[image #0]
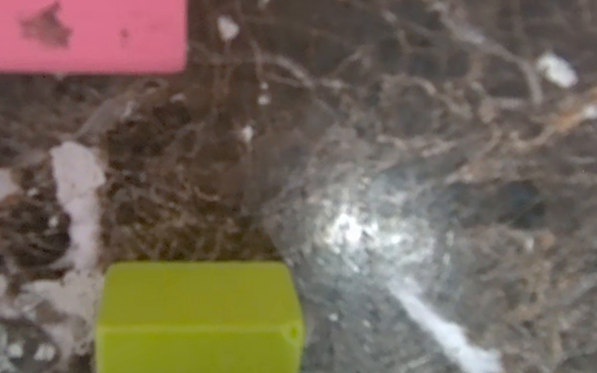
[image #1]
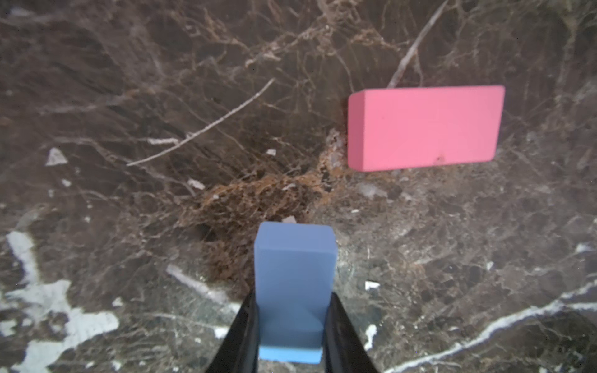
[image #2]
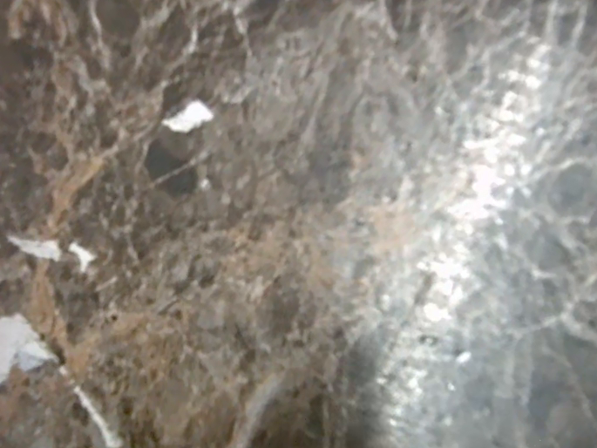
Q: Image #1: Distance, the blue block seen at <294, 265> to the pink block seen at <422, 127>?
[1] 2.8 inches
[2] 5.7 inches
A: [1]
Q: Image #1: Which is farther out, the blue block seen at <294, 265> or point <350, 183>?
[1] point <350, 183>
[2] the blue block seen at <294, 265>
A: [1]
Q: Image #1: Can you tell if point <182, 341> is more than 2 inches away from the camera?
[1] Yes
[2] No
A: [1]
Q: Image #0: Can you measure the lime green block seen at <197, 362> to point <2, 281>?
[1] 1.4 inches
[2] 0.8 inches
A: [1]
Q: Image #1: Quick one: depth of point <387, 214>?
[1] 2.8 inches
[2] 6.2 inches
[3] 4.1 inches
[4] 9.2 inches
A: [3]
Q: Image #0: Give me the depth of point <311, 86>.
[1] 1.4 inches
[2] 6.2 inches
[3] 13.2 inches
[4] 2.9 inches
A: [4]
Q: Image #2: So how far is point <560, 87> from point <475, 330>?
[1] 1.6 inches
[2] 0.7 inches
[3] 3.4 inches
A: [1]
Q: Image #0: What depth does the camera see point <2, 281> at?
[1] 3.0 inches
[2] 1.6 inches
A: [1]
